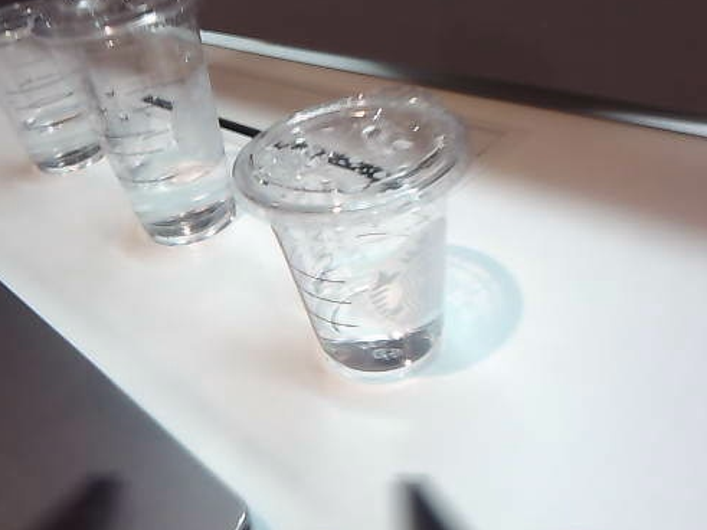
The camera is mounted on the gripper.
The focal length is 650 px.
Follow the gripper's pointing line: does it get within 2 inches of the cup near (350, 177)? Return a boolean.
true
How far forward is the laptop, measured from the fingertips along where the gripper points?
That'd be 4.7 inches.
Project the fingertip-to-cup near (350, 177) vector onto the approach axis: how long is it?
About 6.5 inches along the axis.
I need to center on the laptop. Shift left or right?
Easy: left.
